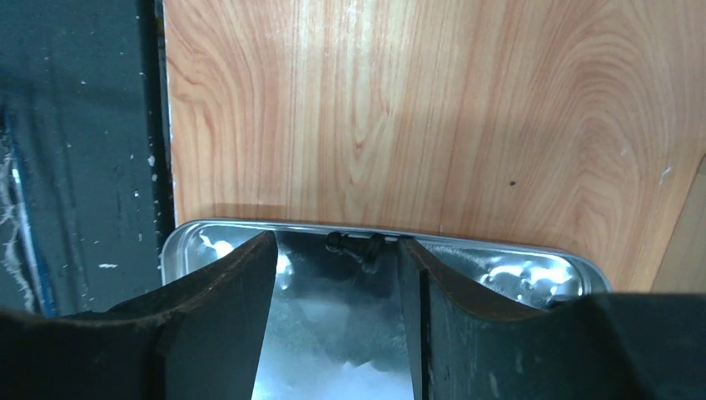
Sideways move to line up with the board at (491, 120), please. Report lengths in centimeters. 6.0 centimeters to the right.
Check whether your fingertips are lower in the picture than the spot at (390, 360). No.
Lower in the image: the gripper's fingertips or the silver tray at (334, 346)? In the image, the silver tray at (334, 346) appears lower than the gripper's fingertips.
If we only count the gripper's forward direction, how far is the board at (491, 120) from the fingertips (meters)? 0.029 meters from the fingertips.
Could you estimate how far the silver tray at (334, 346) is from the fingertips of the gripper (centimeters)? About 5.4 centimeters from the silver tray at (334, 346).
